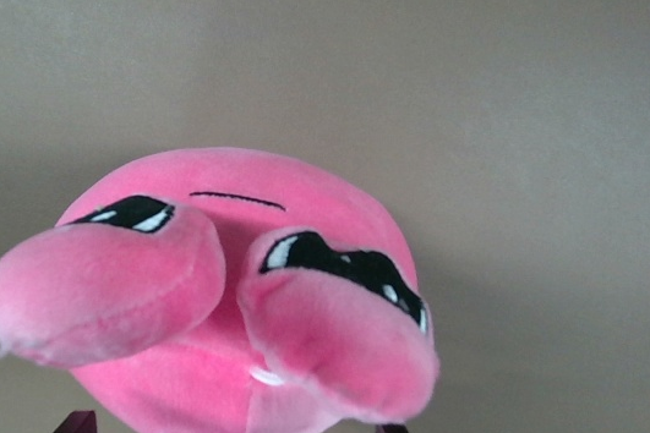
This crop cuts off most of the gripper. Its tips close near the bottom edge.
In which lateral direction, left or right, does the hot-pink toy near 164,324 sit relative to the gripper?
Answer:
left
